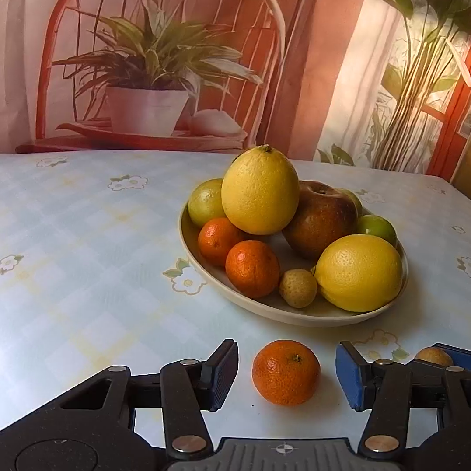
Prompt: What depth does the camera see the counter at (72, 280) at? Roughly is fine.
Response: 21 centimeters

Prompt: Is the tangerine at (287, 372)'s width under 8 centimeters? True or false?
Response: True

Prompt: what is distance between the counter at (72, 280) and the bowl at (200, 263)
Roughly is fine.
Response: 10 centimeters

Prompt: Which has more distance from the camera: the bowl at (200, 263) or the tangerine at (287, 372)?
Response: The bowl

